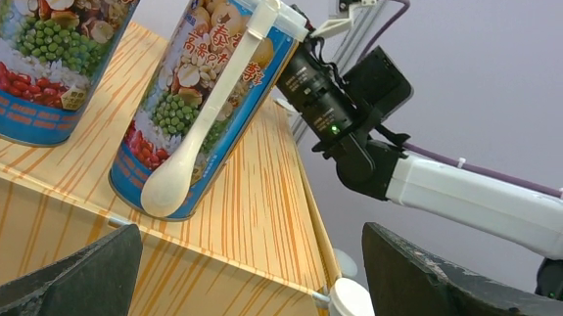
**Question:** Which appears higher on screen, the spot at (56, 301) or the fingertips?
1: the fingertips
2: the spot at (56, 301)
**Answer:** 1

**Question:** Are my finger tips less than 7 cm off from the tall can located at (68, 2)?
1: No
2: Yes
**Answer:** 1

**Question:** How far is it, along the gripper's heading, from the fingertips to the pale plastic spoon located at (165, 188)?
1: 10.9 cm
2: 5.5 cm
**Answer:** 2

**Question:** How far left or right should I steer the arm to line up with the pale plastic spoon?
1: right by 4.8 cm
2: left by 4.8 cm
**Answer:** 2

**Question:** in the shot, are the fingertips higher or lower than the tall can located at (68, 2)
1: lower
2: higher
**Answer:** 1

